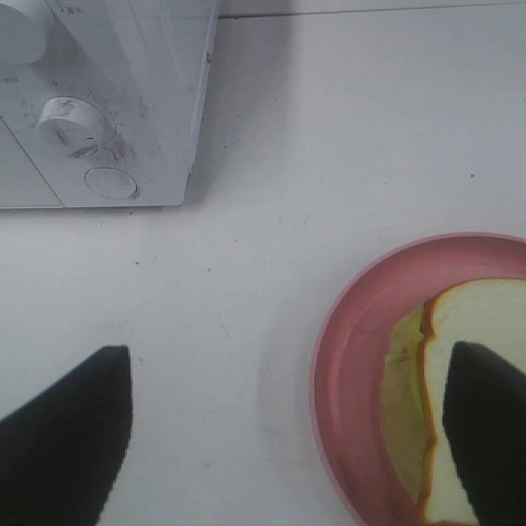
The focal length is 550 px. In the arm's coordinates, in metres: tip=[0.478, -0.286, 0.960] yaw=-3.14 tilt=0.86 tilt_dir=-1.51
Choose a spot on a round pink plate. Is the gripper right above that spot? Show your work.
Round pink plate: at (334, 362)
Spot straight below the gripper: (305, 479)
Offset right in the picture ≈ 0.020 m
Offset up in the picture ≈ 0.067 m
Picture right, in the arm's axes = (cos(yaw), sin(yaw)) = (cos(-3.14), sin(-3.14)) = (-1.000, -0.002)
Picture up, in the arm's axes = (-sin(yaw), cos(yaw)) = (0.002, -1.000)
Move = offset right * picture right + offset up * picture up = 0.020 * (-1.000, -0.002) + 0.067 * (0.002, -1.000) = (-0.020, -0.067) m
Target = tip + move = (0.478, -0.286) + (-0.020, -0.067) = (0.458, -0.353) m
Length of the move = sqrt((-0.020)^2 + (-0.067)^2) = 0.070 m
Lined up (within 0.02 m)? 0.070 >= 0.02, so no
